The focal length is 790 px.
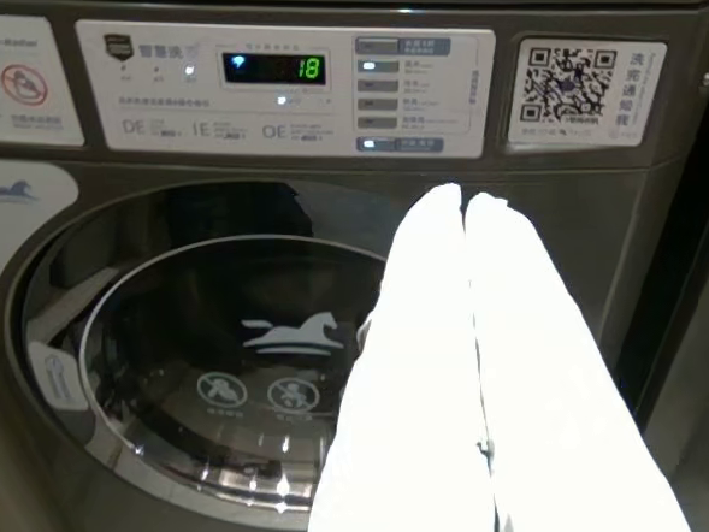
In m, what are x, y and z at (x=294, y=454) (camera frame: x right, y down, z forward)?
(-0.067, 0.214, 0.897)

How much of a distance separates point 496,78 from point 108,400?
543 millimetres

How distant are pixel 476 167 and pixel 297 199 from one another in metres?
0.144

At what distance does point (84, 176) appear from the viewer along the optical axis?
2.051ft

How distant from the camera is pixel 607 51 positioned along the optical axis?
531 mm

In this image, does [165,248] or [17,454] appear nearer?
[165,248]

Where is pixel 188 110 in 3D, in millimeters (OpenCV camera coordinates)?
(-118, -112, 570)

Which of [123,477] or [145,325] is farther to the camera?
[123,477]

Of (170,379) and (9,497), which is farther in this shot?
(9,497)

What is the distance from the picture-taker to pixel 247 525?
0.998 m

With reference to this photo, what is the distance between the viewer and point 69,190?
637 mm

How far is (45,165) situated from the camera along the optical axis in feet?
2.040

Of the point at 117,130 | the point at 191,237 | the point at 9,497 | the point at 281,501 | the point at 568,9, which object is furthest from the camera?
the point at 9,497

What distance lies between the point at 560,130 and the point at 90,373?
52.6 centimetres

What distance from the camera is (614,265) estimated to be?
67.7 centimetres

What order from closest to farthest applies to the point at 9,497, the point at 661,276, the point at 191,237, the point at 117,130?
the point at 117,130
the point at 191,237
the point at 661,276
the point at 9,497

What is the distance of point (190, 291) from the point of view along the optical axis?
0.741m

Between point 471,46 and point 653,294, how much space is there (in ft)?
1.284

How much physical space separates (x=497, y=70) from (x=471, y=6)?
5.2 cm

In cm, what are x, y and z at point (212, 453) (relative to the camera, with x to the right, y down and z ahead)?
(-16.0, 21.3, 90.4)

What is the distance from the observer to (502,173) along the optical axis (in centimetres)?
60.2

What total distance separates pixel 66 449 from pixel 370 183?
1.770 ft

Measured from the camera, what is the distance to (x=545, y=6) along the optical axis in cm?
51.0
